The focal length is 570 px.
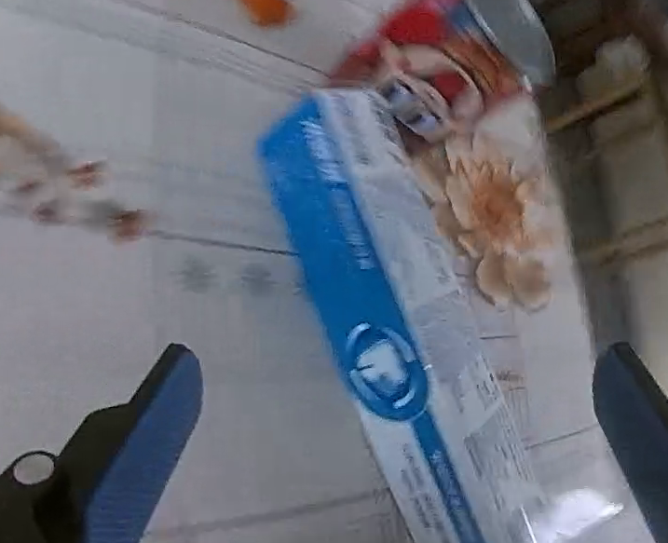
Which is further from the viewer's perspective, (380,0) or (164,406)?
(380,0)

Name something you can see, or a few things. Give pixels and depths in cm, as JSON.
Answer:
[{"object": "blue box", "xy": [401, 326], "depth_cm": 19.5}]

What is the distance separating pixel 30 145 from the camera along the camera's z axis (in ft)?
0.550

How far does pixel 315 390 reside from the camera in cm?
21.6

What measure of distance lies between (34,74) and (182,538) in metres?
0.162

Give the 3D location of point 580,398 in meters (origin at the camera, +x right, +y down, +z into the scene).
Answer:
(0.154, 0.084, 0.335)

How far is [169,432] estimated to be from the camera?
0.098 meters

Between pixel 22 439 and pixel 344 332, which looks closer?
pixel 22 439

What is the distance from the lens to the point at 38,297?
15.9cm

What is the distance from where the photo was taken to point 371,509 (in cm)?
21.4

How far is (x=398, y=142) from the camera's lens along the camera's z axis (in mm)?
215

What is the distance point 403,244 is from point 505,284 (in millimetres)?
138

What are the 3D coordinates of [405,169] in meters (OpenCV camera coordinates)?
(0.027, -0.039, 0.213)

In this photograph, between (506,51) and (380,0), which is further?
(380,0)

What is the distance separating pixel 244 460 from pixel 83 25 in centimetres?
16.9

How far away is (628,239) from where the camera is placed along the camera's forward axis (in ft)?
3.940

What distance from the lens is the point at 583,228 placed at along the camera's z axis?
151.8 cm

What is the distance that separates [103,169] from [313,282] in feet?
0.291
